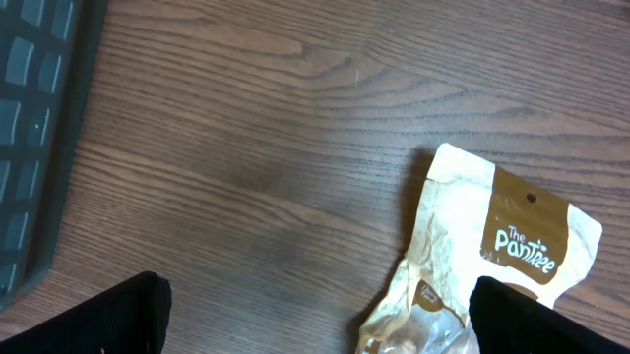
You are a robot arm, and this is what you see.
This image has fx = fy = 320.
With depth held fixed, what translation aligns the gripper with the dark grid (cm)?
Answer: 17.7cm to the left, 2.7cm up.
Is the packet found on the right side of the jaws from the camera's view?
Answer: Yes.
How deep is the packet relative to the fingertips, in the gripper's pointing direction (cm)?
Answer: 9.8cm.
